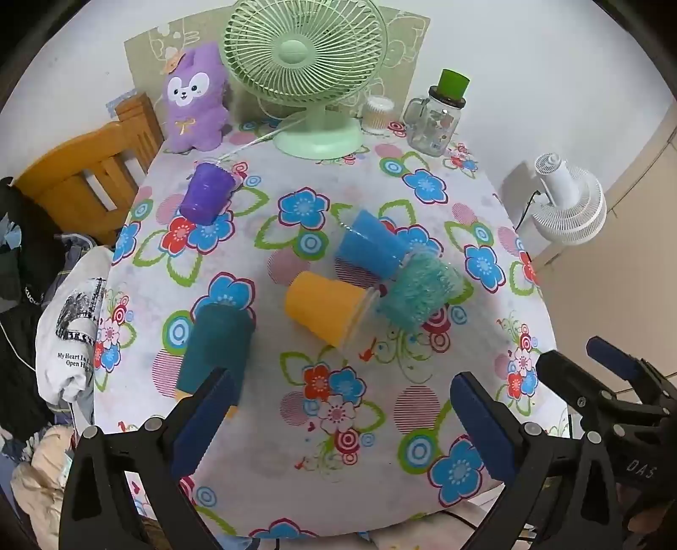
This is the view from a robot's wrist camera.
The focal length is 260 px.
- Exceeds 0.054 metres in width: the blue cup near (370, 247)?
Options: No | Yes
- Yes
- At what distance from the camera does the purple plush toy appear?
Options: 0.313 metres | 0.188 metres
- 0.313 metres
- How much distance separates the camera from the orange cup near (328, 306)?
Options: 0.143 metres | 0.241 metres
- 0.241 metres
